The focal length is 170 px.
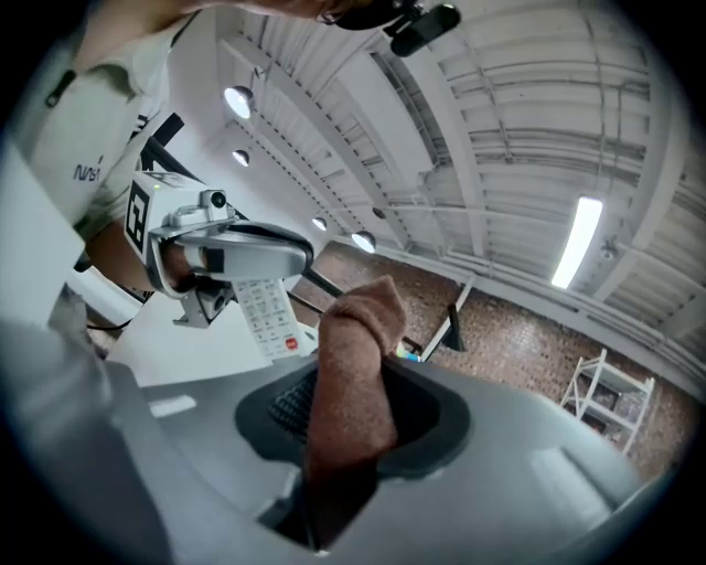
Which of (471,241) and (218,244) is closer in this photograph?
(218,244)

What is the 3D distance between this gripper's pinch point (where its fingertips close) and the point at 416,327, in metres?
3.185

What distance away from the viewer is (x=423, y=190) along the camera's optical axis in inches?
82.38

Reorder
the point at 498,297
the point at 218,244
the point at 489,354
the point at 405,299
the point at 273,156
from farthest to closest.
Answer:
the point at 273,156, the point at 405,299, the point at 498,297, the point at 489,354, the point at 218,244

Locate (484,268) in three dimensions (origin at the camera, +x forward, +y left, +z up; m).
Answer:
(2.284, -2.105, 0.109)

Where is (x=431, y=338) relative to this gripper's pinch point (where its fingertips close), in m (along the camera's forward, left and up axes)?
(2.534, -1.355, -1.038)

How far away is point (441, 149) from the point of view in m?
1.592

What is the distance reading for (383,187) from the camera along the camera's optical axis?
3.017m

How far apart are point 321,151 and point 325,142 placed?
92.1 centimetres

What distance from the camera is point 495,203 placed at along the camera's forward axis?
1.678 m

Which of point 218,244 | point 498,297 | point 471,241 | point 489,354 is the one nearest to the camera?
point 218,244

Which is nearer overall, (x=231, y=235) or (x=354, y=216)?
(x=231, y=235)

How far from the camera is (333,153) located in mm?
2524

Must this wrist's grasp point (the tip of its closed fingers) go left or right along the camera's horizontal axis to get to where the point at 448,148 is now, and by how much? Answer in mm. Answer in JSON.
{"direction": "right", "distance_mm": 968}

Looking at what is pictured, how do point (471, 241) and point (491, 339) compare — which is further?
point (471, 241)

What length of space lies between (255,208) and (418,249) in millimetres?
5336

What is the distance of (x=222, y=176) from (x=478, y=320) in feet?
24.525

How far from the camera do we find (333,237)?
6.802 m

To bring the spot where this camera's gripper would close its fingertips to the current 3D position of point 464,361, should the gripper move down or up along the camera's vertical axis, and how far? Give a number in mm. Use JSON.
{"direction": "down", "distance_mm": 1267}

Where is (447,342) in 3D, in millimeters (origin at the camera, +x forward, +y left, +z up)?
(767, -484, -350)

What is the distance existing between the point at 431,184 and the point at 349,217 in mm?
3380

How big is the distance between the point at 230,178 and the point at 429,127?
5.708 meters

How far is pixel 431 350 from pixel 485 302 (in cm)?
121.9

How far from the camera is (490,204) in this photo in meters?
1.759

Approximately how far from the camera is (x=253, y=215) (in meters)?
5.013

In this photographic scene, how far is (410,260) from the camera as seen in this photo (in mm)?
3837

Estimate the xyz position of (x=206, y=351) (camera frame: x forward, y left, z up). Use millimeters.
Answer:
(267, 314, -162)
